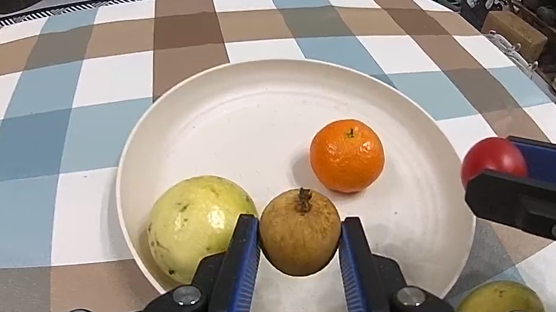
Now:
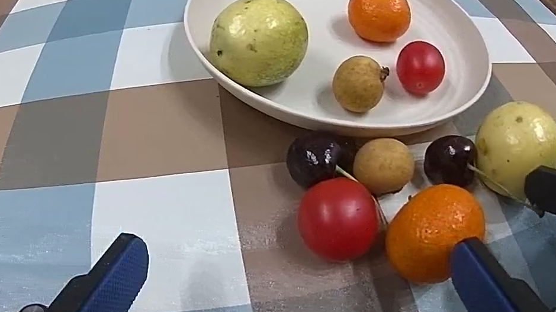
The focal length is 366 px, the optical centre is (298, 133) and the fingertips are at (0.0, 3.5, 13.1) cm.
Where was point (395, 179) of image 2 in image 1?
out of view
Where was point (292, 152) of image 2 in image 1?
out of view
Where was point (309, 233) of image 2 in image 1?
out of view
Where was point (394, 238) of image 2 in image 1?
out of view
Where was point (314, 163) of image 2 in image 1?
out of view
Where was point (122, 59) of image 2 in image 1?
[59, 221]
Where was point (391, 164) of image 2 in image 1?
out of view
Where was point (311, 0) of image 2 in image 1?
[270, 126]
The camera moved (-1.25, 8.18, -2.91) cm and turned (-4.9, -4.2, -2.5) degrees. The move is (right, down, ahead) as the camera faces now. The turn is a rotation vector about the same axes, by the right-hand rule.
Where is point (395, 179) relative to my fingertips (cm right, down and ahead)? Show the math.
In image 1: out of view, so can't triangulate
Depth: about 16.1 cm
Right of the camera: about 4.4 cm
Down from the camera: about 2.1 cm
From the fingertips = (right, down, depth) - fingertips = (4.4, 2.1, 16.1) - (0.0, 3.5, 13.1) = (4.4, -1.4, 3.0) cm
Would closing now pinch that exact spot? no
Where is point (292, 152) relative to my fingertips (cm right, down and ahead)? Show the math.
In image 1: out of view, so can't triangulate
Depth: about 16.7 cm
Right of the camera = (x - centre x) * depth / focal length = (292 - 298) * 16.7 / 366 = -0.3 cm
Down from the camera = (y - centre y) * depth / focal length = (152 - 133) * 16.7 / 366 = 0.9 cm
From the fingertips = (right, down, depth) - fingertips = (-0.3, 0.9, 16.7) - (0.0, 3.5, 13.1) = (-0.3, -2.6, 3.6) cm
Would closing now pinch that exact spot? no
